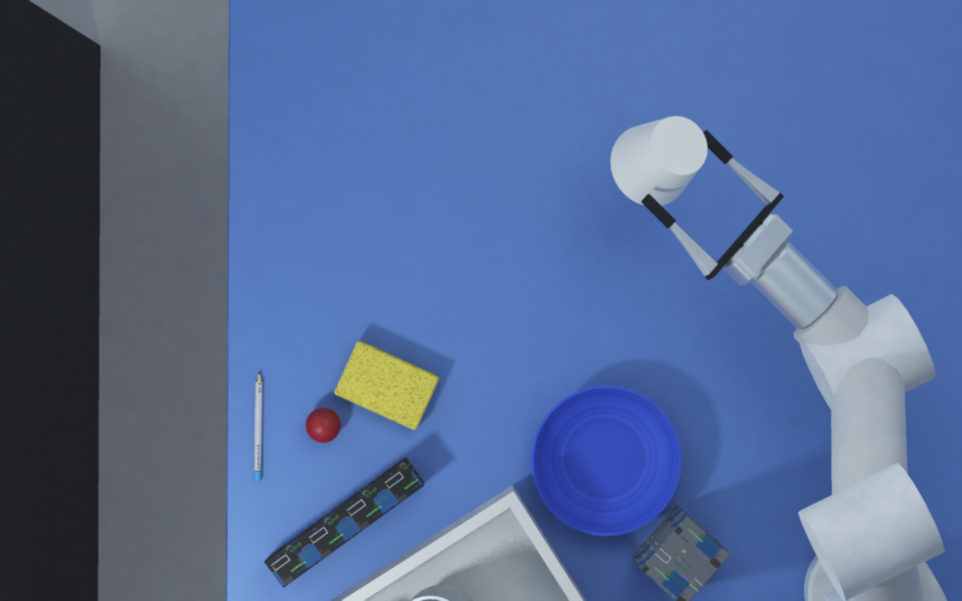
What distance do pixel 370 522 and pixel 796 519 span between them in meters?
0.48

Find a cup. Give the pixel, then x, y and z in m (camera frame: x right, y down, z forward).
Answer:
(658, 158), at (0.177, -0.141, 2.118)

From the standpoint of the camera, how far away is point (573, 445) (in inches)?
93.99

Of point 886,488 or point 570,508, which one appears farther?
point 570,508

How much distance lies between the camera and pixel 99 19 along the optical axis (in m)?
3.30

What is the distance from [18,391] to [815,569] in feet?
3.45

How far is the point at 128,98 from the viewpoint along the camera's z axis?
3.30 meters

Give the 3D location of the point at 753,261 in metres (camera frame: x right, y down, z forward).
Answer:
(0.276, -0.039, 2.151)

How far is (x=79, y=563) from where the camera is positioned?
10.340 ft

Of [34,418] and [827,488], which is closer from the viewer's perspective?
[827,488]

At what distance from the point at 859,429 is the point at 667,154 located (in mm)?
332

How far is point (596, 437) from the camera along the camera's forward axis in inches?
93.99

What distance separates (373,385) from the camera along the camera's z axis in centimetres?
236.5

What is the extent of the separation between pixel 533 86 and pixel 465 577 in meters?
0.56

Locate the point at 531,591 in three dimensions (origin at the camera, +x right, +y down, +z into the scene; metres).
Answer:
(0.057, 0.328, 2.390)

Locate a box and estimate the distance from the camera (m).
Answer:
(344, 522), 2.342 m

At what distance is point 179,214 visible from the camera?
3.31 meters

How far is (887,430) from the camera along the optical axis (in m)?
2.08

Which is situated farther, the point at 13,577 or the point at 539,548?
the point at 13,577
